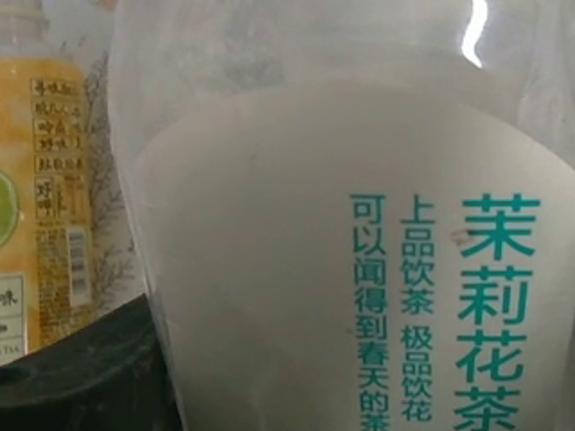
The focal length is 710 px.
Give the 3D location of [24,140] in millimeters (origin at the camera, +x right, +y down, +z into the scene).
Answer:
(-118, -34, 333)

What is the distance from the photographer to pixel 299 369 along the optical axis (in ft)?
0.248

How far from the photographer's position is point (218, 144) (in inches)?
2.64

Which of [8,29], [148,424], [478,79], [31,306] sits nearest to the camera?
[478,79]

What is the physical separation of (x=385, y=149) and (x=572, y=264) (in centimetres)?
2.1

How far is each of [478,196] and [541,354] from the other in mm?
19

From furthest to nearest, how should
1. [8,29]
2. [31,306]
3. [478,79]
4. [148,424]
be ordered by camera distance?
[8,29]
[31,306]
[148,424]
[478,79]

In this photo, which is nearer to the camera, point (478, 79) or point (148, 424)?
point (478, 79)

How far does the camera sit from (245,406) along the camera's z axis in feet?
0.267

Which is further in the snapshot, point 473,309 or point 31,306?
point 31,306

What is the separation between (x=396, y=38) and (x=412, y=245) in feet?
0.063

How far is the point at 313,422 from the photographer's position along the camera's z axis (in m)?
0.078

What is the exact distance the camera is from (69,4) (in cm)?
39.1

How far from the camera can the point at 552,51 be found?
0.062 m

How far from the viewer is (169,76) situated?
0.230 feet

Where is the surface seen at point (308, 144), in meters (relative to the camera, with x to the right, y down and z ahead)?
(0.002, -0.006, 0.064)

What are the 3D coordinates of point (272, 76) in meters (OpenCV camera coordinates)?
(-0.001, -0.013, 0.064)

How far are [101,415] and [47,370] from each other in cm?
1.3

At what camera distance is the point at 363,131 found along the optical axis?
0.204 feet

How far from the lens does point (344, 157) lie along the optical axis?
64 millimetres

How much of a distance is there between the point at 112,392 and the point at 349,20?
43 mm

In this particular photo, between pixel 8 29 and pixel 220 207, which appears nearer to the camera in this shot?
pixel 220 207
